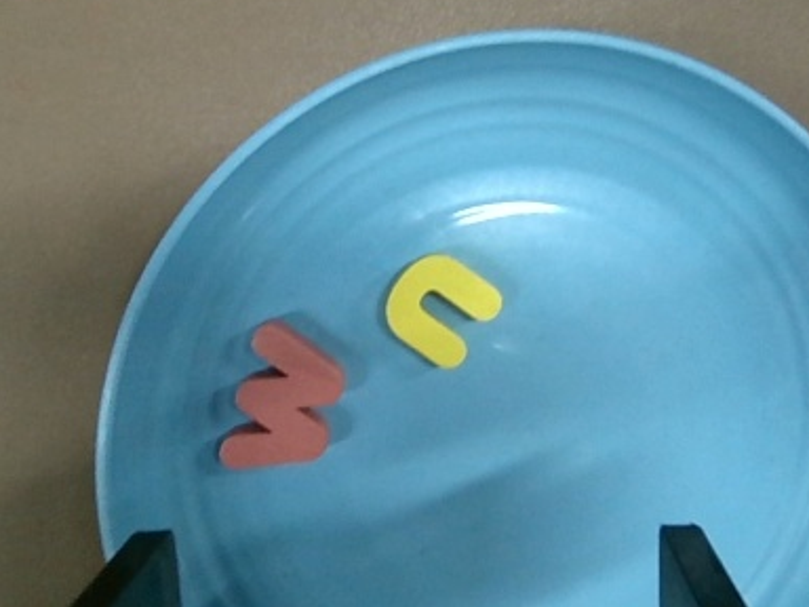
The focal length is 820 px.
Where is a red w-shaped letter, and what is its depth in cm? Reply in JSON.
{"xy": [304, 380], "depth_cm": 19.3}
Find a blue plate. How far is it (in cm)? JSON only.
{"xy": [702, 353], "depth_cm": 21.2}
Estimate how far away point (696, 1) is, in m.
0.21
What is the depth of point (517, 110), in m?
0.20
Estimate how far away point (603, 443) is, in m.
0.21
